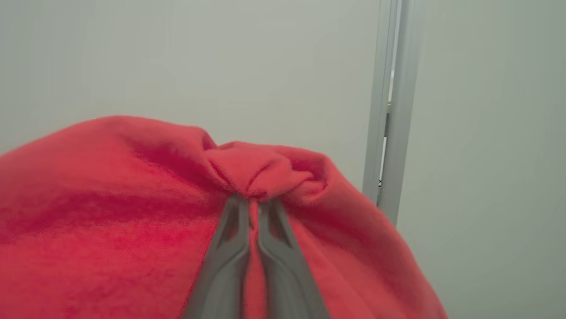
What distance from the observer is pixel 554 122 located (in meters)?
0.586

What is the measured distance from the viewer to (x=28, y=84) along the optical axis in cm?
51.4

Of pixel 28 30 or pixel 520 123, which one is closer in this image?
pixel 28 30

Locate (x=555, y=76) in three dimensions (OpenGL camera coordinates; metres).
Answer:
(0.484, 0.148, -0.572)

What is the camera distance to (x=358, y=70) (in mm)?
553

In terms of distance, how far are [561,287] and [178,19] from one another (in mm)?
882

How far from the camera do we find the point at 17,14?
494mm

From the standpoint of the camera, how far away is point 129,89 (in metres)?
0.529

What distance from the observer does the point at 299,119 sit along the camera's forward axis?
1.832ft

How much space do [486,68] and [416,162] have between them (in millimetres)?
204

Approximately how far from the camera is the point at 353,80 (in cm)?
55.5

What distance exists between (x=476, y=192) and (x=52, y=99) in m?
0.794

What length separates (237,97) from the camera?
545mm

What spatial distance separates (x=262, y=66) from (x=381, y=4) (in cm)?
22.7

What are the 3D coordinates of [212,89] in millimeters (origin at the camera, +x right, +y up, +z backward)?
(-124, 122, -540)

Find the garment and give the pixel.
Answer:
(62,266)
